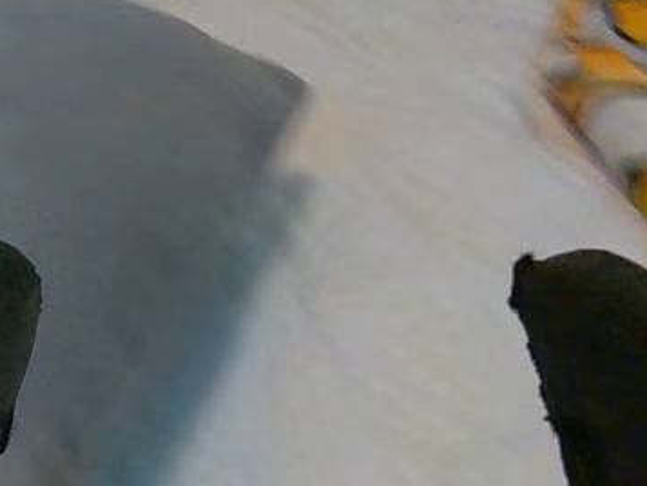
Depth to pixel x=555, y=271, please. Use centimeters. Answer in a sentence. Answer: The z-distance from the camera to pixel x=555, y=271 is 9.8 centimeters.
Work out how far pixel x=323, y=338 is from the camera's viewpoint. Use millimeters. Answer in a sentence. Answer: The estimated depth of pixel x=323, y=338 from the camera is 333 millimeters.
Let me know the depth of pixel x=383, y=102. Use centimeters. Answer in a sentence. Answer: The range from the camera to pixel x=383, y=102 is 49.4 centimeters.
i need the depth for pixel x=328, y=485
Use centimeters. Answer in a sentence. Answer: The camera sees pixel x=328, y=485 at a depth of 28.0 centimeters.
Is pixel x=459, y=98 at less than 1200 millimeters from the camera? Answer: yep
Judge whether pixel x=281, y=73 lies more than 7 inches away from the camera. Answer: yep
